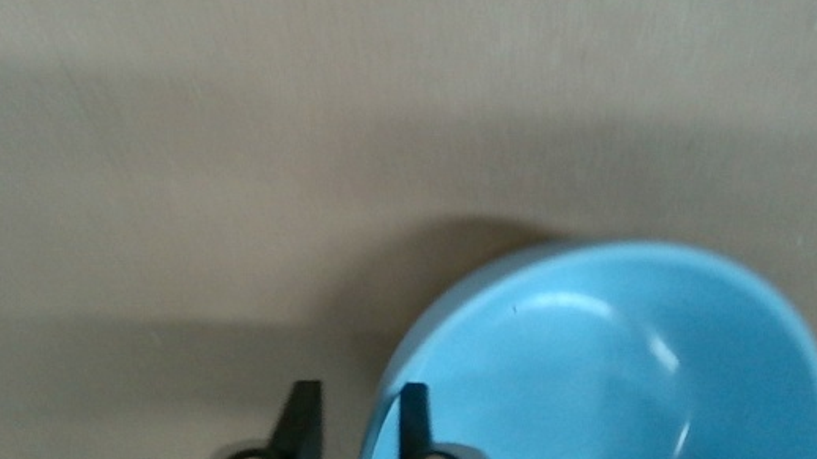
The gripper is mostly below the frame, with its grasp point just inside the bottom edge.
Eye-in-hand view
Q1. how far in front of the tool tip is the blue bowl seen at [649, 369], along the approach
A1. 3.5cm.

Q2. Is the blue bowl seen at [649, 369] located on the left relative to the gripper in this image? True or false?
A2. False.

